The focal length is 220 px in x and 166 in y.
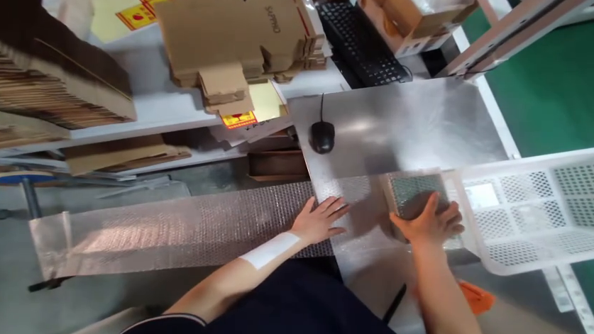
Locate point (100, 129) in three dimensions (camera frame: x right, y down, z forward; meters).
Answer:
(-0.558, -0.141, 0.668)

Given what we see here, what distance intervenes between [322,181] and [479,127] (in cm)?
49.6

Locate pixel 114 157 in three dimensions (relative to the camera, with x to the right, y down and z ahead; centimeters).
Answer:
(-71.6, -4.9, 91.2)

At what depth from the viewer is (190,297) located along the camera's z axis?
0.304 meters

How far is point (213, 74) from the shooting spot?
568 millimetres

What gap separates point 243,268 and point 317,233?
18.7cm

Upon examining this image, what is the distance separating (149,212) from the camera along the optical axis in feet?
2.277

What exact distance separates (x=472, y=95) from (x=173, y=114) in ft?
2.864

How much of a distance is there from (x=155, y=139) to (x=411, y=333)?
1.141 metres

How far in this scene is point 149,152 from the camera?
0.919m

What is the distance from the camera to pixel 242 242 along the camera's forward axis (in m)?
0.586

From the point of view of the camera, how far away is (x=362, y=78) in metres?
0.703

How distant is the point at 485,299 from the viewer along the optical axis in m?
0.464

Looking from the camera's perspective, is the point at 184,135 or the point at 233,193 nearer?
the point at 233,193

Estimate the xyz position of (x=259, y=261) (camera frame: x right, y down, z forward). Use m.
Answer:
(-0.065, 0.222, 0.382)

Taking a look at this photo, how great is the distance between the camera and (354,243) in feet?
1.822

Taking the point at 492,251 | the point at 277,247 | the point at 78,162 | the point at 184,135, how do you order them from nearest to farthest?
the point at 277,247 < the point at 492,251 < the point at 78,162 < the point at 184,135

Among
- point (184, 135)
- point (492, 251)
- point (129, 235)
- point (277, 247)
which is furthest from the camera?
point (184, 135)

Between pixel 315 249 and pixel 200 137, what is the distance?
3.240 feet

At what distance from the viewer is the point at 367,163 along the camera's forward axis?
594mm

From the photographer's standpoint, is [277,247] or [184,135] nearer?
[277,247]

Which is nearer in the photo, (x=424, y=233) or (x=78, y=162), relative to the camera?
(x=424, y=233)

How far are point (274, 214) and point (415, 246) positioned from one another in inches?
13.41
